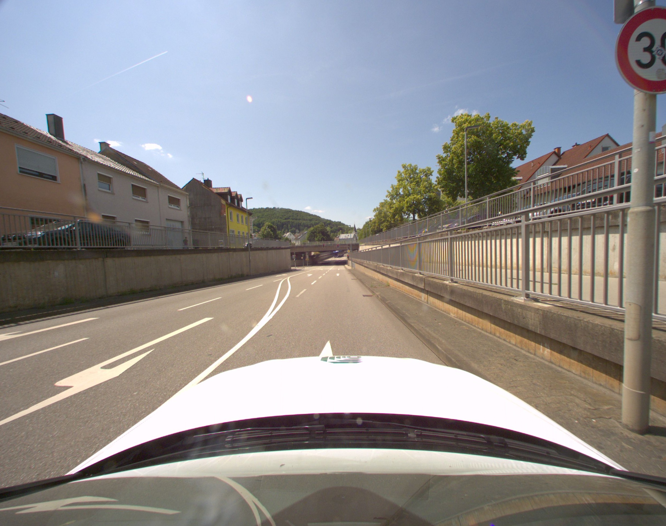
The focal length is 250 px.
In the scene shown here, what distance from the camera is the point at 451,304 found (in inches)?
235

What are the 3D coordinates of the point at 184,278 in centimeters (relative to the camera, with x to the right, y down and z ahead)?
(-980, 104, 1596)

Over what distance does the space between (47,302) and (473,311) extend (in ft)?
42.3

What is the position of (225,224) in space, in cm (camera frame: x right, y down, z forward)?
(-1799, -584, 4003)

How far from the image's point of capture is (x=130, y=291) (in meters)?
11.8

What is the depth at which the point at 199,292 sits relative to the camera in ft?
43.2

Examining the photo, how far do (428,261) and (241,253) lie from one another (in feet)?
71.7

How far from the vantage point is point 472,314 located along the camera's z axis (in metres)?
5.02

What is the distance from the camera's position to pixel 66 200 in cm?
1584

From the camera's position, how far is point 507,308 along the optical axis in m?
3.79

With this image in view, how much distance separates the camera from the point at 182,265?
1586cm

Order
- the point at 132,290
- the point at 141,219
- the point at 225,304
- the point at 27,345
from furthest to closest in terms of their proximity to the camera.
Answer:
the point at 141,219
the point at 132,290
the point at 225,304
the point at 27,345

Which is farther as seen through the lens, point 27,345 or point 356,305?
point 356,305

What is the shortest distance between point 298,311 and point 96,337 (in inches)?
182

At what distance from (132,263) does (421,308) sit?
13319 millimetres

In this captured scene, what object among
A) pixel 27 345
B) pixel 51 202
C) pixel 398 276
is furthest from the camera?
pixel 51 202

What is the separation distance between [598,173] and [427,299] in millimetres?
5087

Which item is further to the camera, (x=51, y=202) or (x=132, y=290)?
(x=51, y=202)

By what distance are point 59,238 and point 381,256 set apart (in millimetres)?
15194

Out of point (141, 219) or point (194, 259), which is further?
point (141, 219)

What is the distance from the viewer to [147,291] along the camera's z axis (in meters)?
12.9

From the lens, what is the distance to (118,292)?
1118 cm

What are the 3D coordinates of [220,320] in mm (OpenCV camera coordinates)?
(-3193, 1572, 6773)
